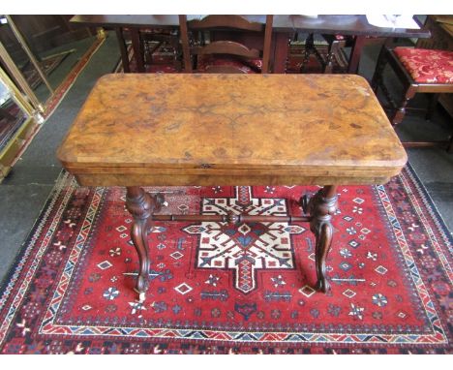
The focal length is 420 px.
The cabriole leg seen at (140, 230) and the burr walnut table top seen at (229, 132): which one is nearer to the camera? The burr walnut table top sits closer.
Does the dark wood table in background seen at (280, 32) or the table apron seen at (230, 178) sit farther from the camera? That would be the dark wood table in background.
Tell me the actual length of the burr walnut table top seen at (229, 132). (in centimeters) About 94.1 cm, I think.
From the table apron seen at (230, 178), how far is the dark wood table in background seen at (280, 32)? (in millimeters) Roughly 983 mm in a straight line.
